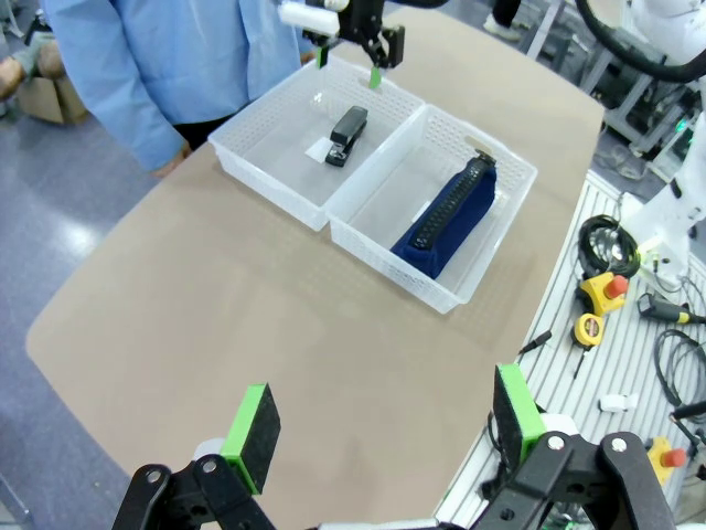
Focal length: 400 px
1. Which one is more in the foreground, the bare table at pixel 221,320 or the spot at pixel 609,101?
Pretty sure it's the bare table at pixel 221,320.
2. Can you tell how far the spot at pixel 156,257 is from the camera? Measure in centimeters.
It's roughly 52.9 cm from the lens.
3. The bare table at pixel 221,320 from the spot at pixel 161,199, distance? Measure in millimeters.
They're about 229 mm apart.
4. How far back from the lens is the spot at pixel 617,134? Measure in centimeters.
It's about 213.0 cm away.
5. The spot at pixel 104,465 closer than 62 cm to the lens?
nope
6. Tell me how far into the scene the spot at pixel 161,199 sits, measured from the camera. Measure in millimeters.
Estimated at 571 mm.
